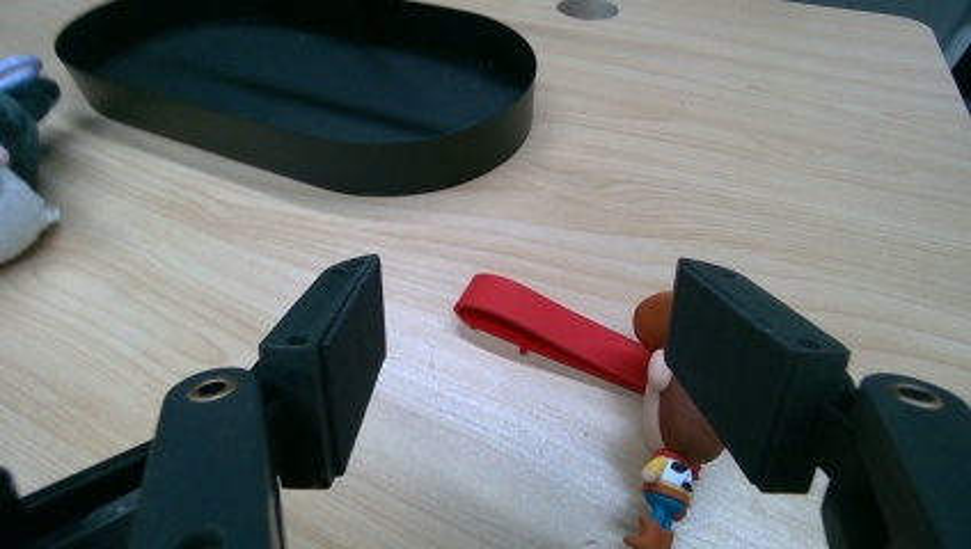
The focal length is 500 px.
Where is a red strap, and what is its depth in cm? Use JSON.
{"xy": [500, 307], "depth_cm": 17.1}
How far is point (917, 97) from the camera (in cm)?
30.4
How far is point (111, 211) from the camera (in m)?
0.229
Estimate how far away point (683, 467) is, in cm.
13.1
